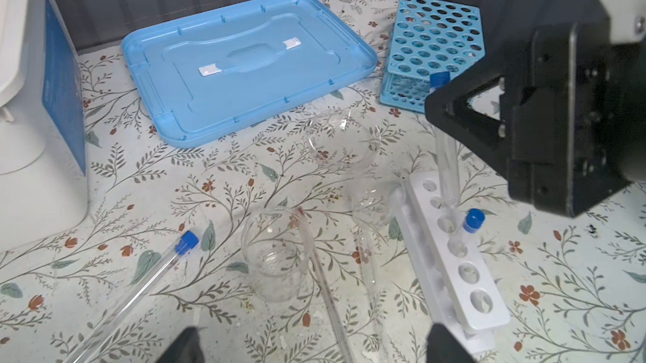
- Should someone behind the camera, looking the same way, grab the capped tube seen at <475, 220> with their right or left hand to avoid reaching across their body?
= right
- Which side of the frame, right or left, would you cut away to lose the capped tube seen at <475, 220> while keeping the loose test tube seen at <115, 320>?
= right
- In the camera image, if the gripper moves a little to the right, is it moving toward or away from the loose test tube seen at <115, 320>?
= away from
